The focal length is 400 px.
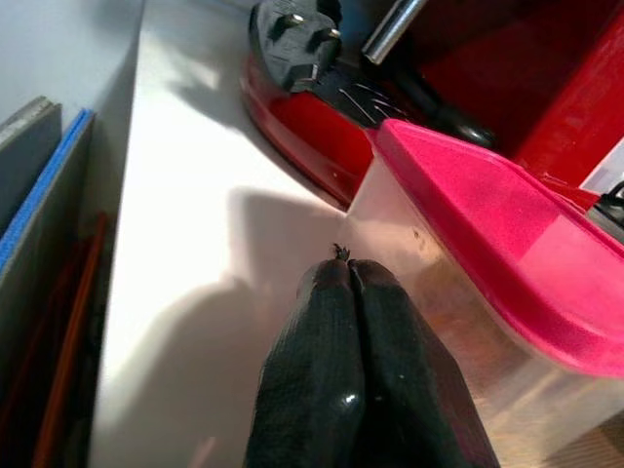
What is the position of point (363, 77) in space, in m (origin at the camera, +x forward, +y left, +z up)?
(0.329, -0.040, 0.132)

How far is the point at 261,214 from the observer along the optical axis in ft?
0.611

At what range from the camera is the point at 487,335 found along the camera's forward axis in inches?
3.79

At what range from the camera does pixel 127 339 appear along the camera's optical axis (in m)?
0.112

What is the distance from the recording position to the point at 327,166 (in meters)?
0.221

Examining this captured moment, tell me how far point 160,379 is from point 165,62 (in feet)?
0.862

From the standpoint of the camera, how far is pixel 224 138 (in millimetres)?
230

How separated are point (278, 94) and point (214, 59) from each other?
13.2cm

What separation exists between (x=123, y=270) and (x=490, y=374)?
0.375ft

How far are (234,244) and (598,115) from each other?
0.229 m

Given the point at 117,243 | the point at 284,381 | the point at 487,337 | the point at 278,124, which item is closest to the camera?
the point at 284,381

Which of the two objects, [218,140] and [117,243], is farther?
[218,140]

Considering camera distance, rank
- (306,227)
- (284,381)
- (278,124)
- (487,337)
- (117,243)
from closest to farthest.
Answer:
(284,381)
(487,337)
(117,243)
(306,227)
(278,124)

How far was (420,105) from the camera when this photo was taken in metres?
0.289

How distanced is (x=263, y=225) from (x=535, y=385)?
0.397ft

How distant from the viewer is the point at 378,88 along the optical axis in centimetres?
31.9

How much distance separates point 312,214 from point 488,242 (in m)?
0.120

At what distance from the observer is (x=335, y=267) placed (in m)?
0.096

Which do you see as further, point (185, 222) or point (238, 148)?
point (238, 148)

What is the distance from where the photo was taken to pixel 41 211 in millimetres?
270

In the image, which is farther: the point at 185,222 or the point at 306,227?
the point at 306,227

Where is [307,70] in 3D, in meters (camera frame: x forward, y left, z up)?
(0.216, 0.004, 0.090)

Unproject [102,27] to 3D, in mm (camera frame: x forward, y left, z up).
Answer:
(334, 181, 177)
